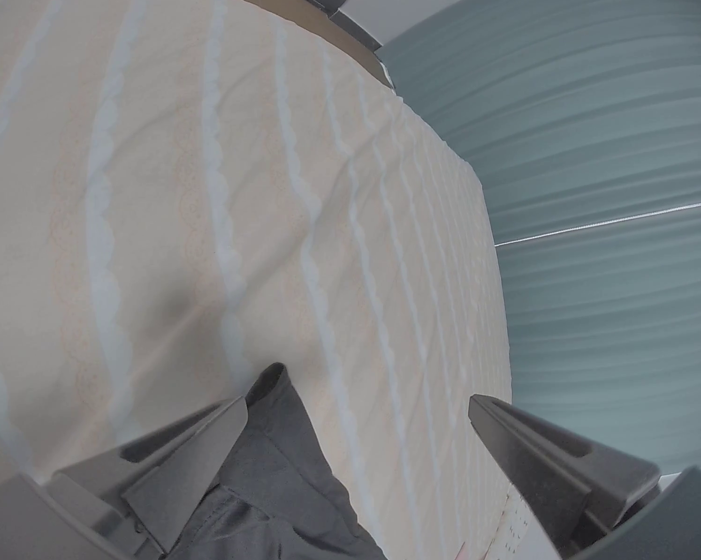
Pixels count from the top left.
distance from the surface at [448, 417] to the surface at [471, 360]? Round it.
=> 16 centimetres.
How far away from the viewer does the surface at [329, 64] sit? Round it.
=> 26 centimetres.
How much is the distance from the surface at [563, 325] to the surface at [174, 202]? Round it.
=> 160 centimetres.
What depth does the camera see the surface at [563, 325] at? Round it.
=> 105 centimetres.
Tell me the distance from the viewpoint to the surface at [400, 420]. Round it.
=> 26 centimetres.
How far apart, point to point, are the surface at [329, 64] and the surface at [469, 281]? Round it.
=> 52 centimetres.
